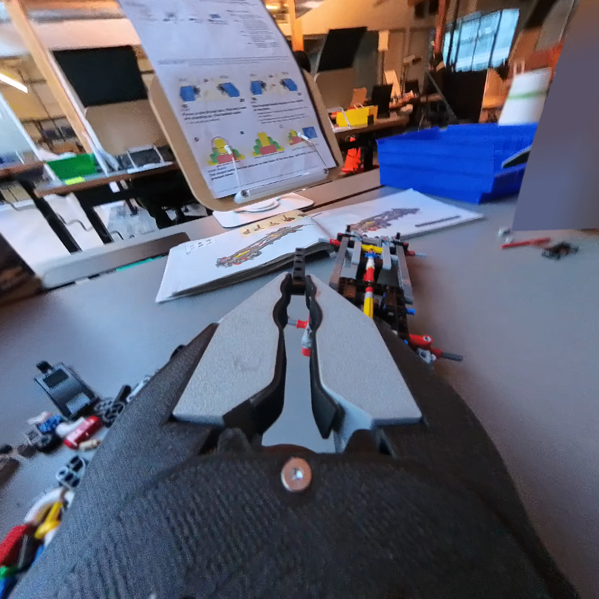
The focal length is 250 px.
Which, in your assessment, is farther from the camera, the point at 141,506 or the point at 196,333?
the point at 196,333

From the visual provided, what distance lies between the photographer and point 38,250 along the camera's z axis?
2705 mm

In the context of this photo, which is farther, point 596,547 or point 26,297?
point 26,297

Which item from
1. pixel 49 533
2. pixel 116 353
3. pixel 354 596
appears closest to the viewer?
pixel 354 596

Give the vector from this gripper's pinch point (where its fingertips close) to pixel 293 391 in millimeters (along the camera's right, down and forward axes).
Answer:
(-5, 90, 52)

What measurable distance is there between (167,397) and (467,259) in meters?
0.37

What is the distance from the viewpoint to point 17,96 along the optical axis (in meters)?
4.53

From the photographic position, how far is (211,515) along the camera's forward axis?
44mm

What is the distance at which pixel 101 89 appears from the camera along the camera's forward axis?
1.14 meters

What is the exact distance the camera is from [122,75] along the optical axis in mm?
1142

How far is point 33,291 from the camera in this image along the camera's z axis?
16.09 inches

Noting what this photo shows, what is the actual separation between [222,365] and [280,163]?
20.00 inches

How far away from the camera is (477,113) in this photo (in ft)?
8.37

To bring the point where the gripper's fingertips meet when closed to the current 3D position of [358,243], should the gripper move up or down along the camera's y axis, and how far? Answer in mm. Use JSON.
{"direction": "up", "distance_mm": 52}

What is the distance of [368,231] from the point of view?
0.42 metres

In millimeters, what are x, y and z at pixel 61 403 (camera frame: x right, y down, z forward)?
(-205, 90, 216)

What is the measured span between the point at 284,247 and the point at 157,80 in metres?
0.35

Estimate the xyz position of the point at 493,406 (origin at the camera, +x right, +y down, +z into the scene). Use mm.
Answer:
(136, 75, 176)

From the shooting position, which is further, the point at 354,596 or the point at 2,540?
the point at 2,540

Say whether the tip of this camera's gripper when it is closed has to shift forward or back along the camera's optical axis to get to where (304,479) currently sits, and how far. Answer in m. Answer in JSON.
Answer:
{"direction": "back", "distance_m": 0.101}

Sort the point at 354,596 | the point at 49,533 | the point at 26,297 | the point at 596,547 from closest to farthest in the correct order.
the point at 354,596 → the point at 596,547 → the point at 49,533 → the point at 26,297

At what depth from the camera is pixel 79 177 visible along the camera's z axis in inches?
57.06

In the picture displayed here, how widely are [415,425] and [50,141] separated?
7325mm

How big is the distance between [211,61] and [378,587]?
2.117 ft

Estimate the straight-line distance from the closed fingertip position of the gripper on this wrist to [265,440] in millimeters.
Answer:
118

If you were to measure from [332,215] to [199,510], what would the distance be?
20.08 inches

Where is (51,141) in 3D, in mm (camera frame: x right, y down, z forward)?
(-4702, -2998, 4767)
